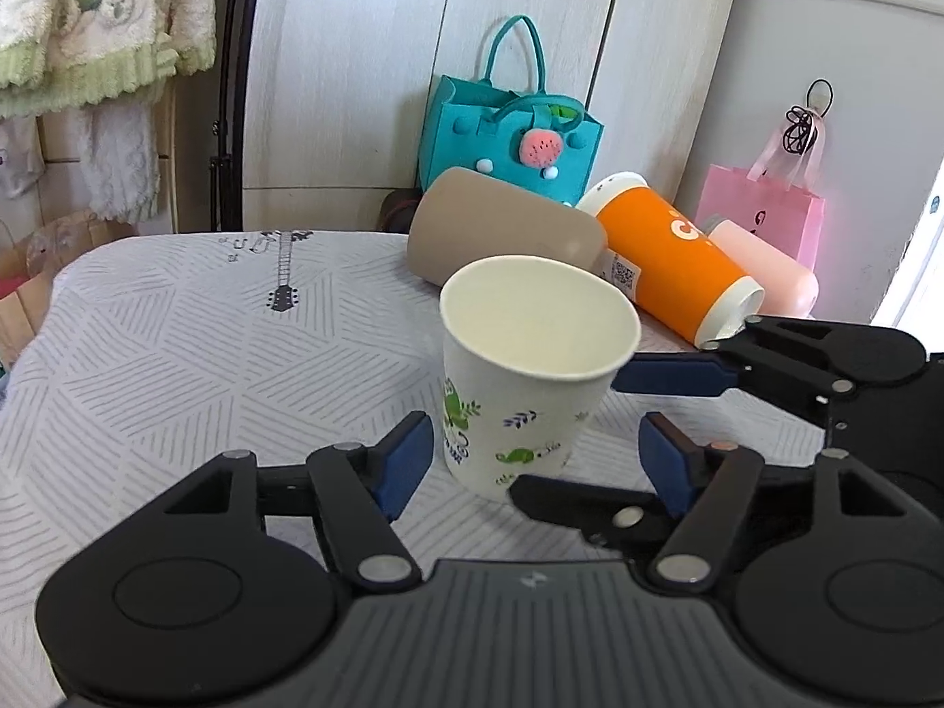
- Does the width of the white paper cup at [525, 373] exceed 10 cm? Answer yes or no.
- No
- If the gripper picked up the teal bag at [511, 135], would it bring it closer to the camera or farther from the camera to place it at the white paper cup at [525, 373]?
- Closer
- If the white paper cup at [525, 373] is the reference, is the orange cup at [675, 264] farther from the camera or closer?
- Farther
